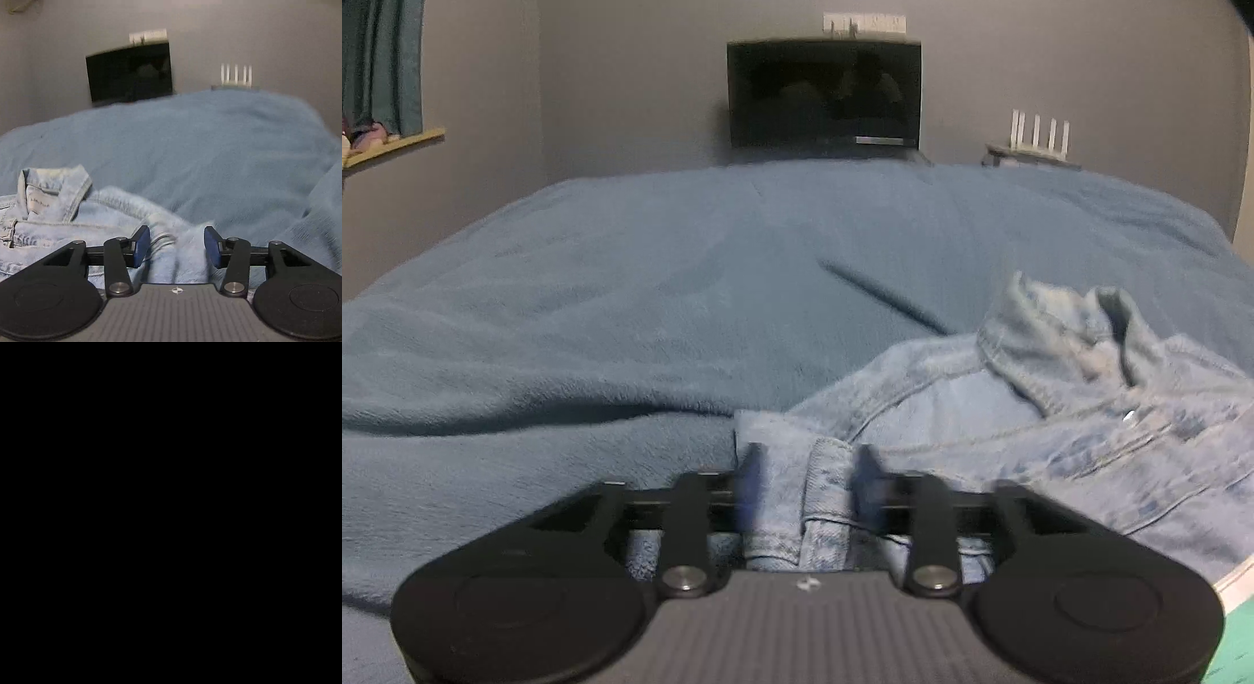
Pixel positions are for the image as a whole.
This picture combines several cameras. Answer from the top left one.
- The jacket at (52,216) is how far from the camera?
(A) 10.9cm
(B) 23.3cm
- B
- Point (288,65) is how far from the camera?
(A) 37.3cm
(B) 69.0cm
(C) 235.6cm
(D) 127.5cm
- D
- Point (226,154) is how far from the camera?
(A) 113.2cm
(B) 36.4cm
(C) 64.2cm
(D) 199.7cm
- B
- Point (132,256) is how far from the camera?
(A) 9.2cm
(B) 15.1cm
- A
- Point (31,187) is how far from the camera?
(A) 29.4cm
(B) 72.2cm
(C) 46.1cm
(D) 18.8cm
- A
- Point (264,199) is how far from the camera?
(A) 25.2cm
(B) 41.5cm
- A
